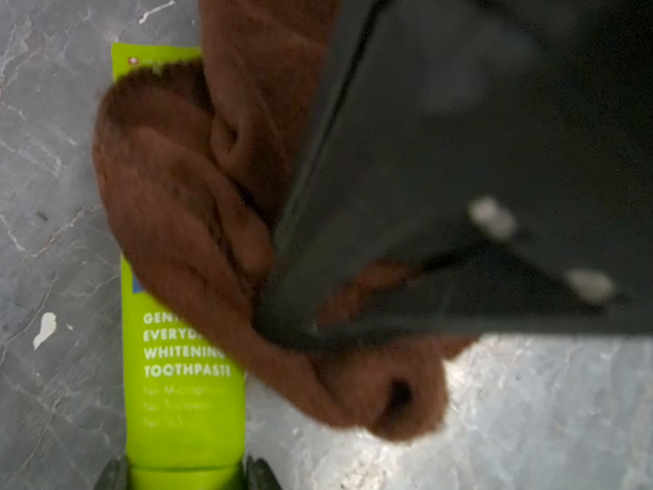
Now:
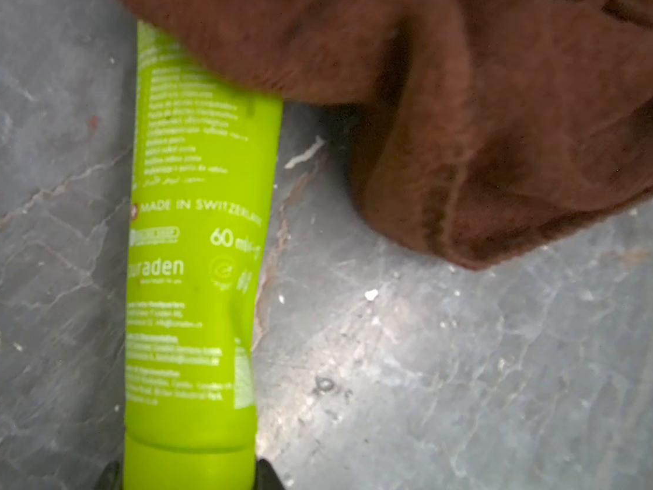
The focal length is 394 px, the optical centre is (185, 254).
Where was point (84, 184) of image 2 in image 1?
hidden
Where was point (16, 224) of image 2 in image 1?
[65, 235]
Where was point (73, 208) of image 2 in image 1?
[107, 219]
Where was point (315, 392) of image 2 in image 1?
hidden
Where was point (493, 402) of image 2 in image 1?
[499, 358]
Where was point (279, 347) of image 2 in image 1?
hidden
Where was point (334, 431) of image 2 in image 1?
hidden
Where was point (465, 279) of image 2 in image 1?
hidden
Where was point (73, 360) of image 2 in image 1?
[110, 335]
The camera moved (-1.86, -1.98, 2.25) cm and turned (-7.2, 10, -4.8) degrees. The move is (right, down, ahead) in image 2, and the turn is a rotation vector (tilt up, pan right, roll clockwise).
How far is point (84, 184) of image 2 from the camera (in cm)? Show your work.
Match in image 1: hidden, so can't triangulate
Estimated depth ≈ 10.5 cm
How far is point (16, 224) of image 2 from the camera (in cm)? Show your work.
Match in image 1: (65, 235)
Lens distortion: small
With the camera's turn undone = (65, 235) rotated by (7.2, -10, 4.8) degrees = (-14, 167)
Parallax in y = 167 − 224 = -57 px
Pixels from centre = 167 − 254 = -87 px
Depth = (focal length × move down − pixels from centre × move ahead) ÷ parallax = (394 × (-1.98) − (-87) × 2.25) ÷ (-57) = (-780.12 − (-195.75)) ÷ (-57) = -584.37 ÷ (-57) = 10.3 cm
